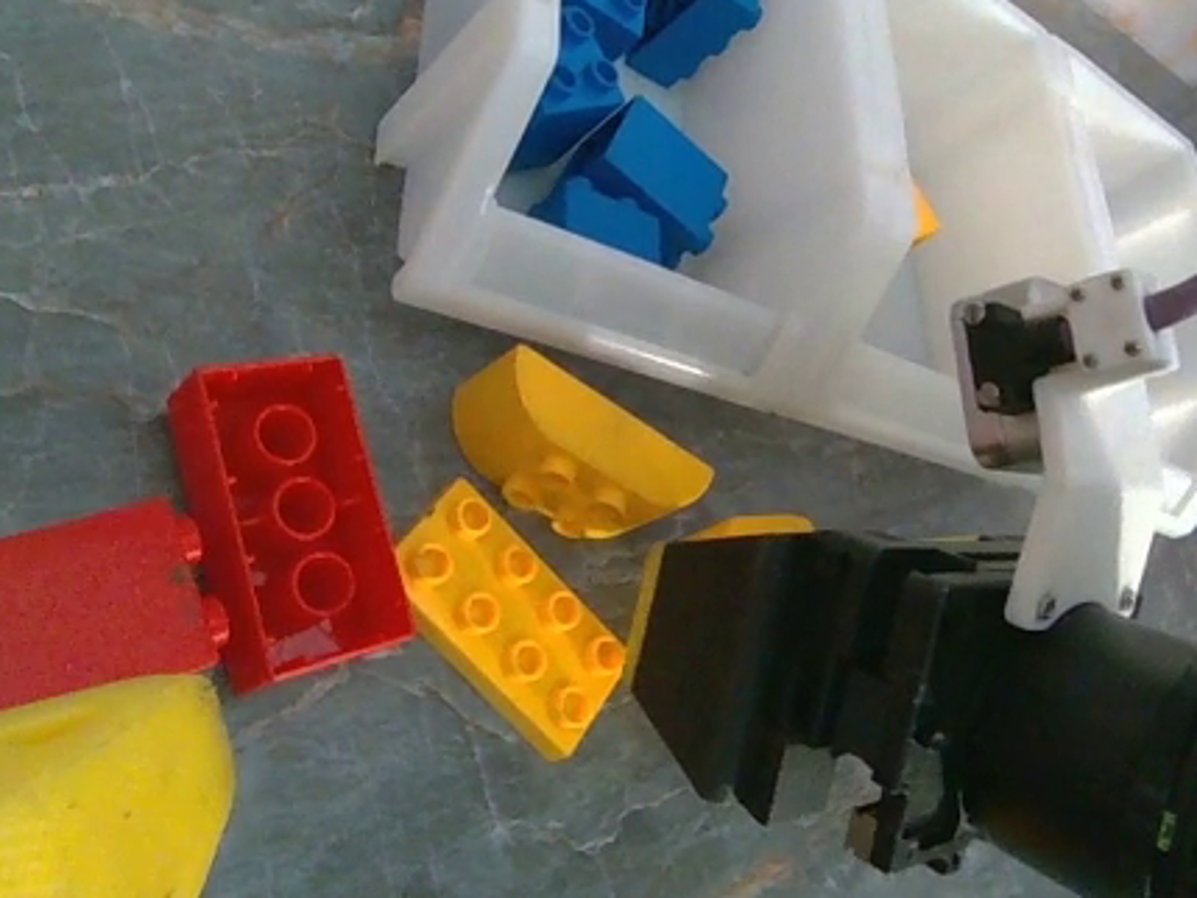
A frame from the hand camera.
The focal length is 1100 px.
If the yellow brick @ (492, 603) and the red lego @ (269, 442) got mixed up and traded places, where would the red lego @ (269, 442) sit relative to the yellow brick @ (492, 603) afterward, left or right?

right

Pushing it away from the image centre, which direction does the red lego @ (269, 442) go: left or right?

left

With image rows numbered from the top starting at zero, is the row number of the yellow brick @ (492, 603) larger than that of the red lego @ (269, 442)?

yes

